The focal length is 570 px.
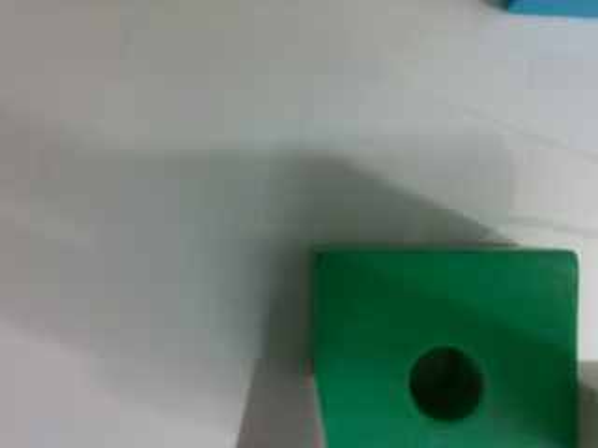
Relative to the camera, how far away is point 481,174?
0.157 metres

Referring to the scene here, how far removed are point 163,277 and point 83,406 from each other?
40 mm

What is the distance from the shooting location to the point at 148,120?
0.507 feet

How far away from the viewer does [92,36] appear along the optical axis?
15.4 centimetres

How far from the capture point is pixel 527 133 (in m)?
0.158

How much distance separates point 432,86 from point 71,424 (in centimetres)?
13.3

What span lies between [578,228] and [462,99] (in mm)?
48

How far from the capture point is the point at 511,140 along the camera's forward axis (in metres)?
0.158

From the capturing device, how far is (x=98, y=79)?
0.154 metres

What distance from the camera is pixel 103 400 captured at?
0.509ft

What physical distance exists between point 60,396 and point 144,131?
0.245ft

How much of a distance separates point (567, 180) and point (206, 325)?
0.106 metres

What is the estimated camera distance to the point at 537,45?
0.517 feet

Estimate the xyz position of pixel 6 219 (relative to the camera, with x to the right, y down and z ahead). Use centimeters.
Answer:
(-7.8, -0.1, 15.4)

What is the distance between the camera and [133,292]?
155mm

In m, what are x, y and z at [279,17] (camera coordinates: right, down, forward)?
(-0.006, -0.055, 0.155)

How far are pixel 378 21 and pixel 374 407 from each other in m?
0.100

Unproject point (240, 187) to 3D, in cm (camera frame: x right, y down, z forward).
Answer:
(-1.6, -1.0, 15.6)
